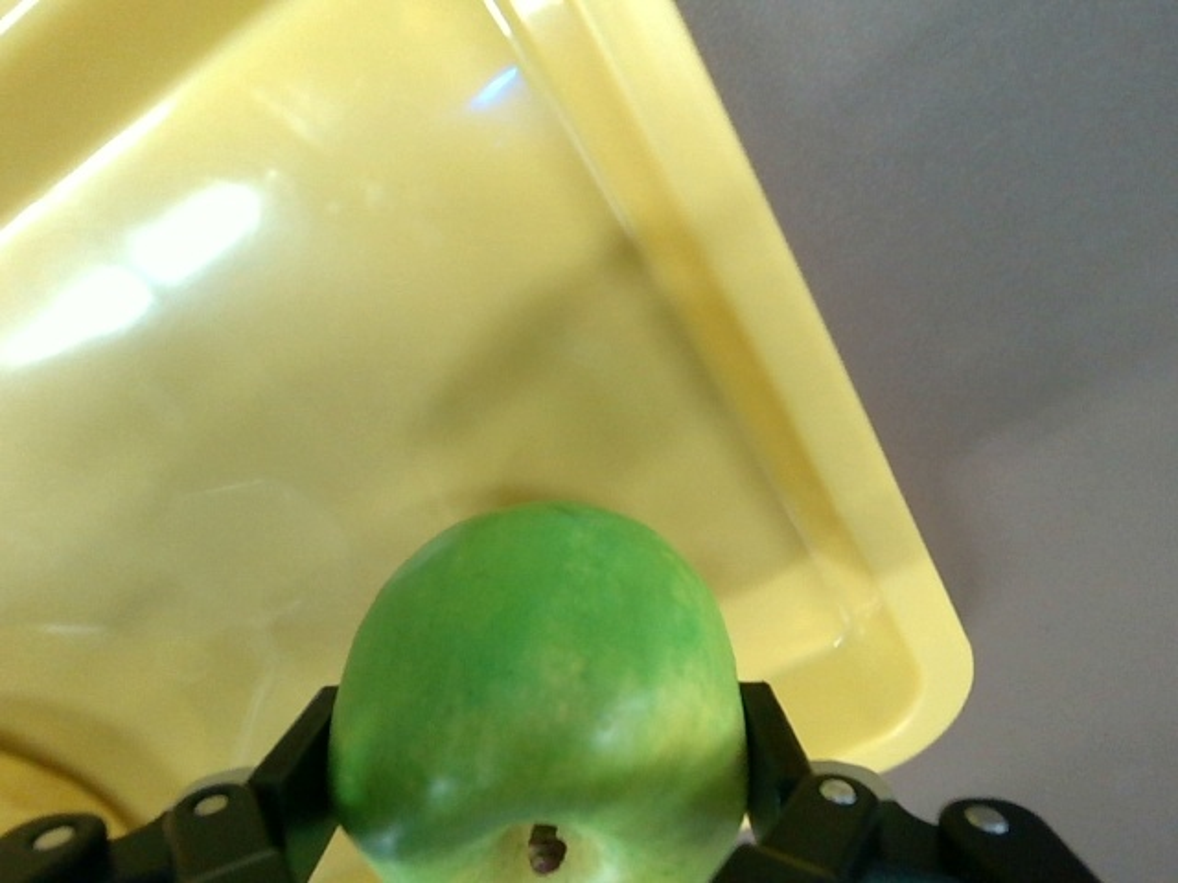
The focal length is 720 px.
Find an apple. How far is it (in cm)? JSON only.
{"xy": [538, 722], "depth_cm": 11.1}
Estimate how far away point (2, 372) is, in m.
0.162
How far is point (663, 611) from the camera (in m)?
0.129
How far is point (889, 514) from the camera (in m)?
0.155
